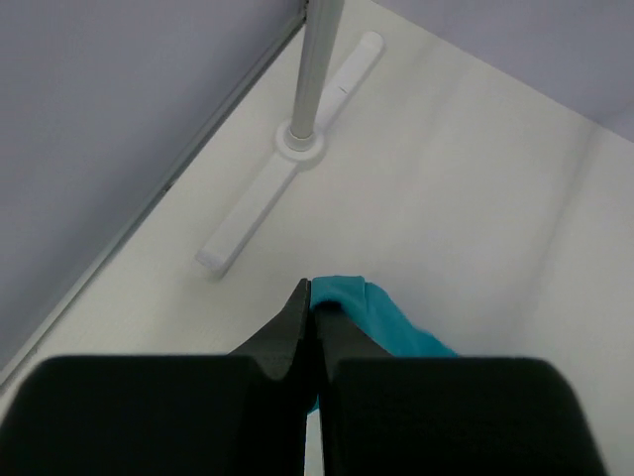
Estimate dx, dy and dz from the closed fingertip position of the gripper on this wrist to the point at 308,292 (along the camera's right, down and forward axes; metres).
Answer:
(-0.001, -0.002, -0.019)

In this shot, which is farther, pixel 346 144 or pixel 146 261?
pixel 346 144

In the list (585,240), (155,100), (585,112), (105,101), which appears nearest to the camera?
(105,101)

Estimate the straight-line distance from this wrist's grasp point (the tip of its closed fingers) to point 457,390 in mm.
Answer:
118

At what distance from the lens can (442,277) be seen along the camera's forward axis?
1.408 feet

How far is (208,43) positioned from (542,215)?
43.5 centimetres

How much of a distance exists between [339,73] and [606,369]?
453mm

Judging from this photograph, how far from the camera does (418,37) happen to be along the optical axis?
529 millimetres

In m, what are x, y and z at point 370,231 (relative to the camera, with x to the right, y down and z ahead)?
(0.060, -0.012, 0.439)

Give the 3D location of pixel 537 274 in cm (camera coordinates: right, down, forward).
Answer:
(25.0, 3.7, 43.8)

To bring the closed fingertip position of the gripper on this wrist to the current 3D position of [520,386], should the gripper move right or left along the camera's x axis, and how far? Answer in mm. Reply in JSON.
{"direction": "right", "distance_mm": 19}

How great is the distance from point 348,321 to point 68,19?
304mm

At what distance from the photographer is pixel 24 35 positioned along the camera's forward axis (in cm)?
24.8

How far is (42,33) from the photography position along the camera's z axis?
0.844ft

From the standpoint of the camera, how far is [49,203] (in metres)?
0.343

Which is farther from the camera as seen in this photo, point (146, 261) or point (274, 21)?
point (274, 21)

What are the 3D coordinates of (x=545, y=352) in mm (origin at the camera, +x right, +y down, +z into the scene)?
(244, 119, 411)

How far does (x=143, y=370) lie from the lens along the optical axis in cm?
3.3

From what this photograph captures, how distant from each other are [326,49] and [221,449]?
315mm

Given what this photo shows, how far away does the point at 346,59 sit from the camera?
504mm

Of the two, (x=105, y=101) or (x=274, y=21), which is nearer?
(x=105, y=101)

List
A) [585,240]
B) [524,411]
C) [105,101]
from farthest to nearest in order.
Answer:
1. [585,240]
2. [105,101]
3. [524,411]

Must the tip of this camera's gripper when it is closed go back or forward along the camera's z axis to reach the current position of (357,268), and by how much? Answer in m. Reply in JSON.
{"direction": "forward", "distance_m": 0.276}

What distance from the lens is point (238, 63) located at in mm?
490

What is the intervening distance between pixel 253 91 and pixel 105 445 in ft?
1.649

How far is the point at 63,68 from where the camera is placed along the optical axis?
285 millimetres

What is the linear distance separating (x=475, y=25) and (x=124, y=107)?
42.9cm
